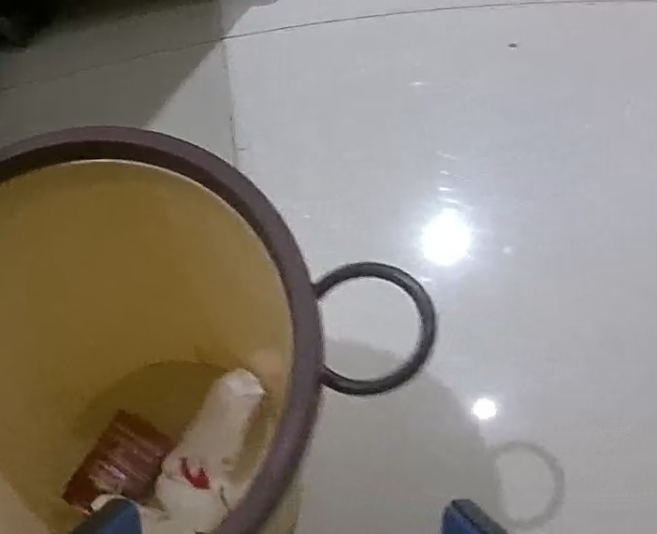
Prompt: please estimate depth for the point at 311,404
A) 96.4 centimeters
B) 50.7 centimeters
C) 26.7 centimeters
Response: C)

Prompt: please estimate depth for the point at 299,433
A) 12.5 centimeters
B) 18.1 centimeters
C) 26.2 centimeters
Response: C)

Prompt: please estimate depth for the point at 186,355
A) 52.8 centimeters
B) 13.0 centimeters
C) 26.2 centimeters
D) 106.4 centimeters
Response: A)

